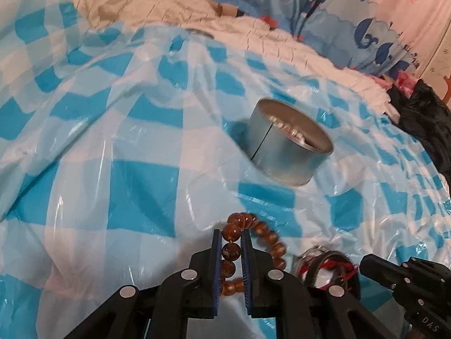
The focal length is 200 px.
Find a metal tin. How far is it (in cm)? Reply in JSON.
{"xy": [290, 143], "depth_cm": 17.3}
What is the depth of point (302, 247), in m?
0.17
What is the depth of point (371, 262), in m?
0.14
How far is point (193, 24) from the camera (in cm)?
50.3
